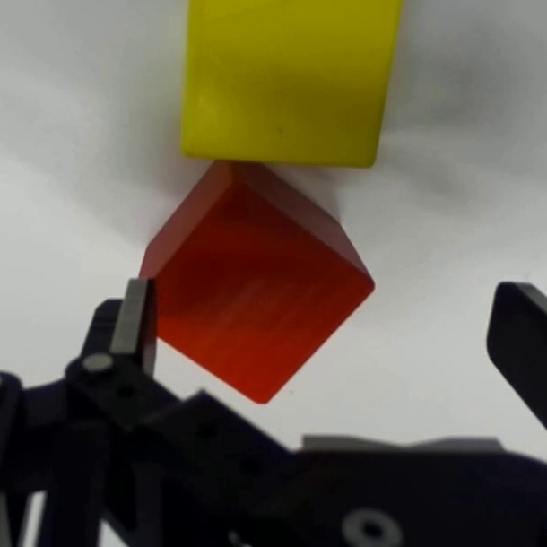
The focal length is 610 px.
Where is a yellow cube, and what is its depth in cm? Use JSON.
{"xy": [295, 10], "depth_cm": 14.3}
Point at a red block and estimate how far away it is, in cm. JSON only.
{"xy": [251, 263], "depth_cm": 16.7}
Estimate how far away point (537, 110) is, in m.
0.20
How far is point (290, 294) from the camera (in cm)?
16.9
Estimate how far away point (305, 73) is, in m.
0.15
